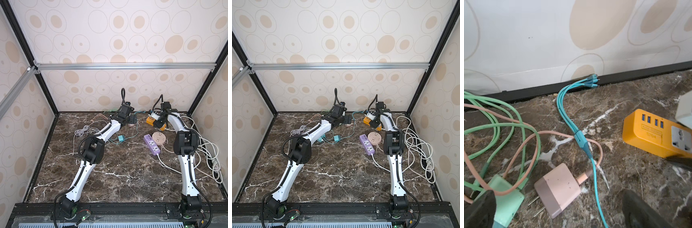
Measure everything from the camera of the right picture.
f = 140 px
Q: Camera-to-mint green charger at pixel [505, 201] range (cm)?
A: 14.2 centimeters
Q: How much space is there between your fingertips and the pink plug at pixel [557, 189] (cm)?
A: 7.2 centimeters
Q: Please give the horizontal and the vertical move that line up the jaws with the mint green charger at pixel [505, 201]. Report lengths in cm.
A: 5.5 centimeters to the left, 4.7 centimeters down
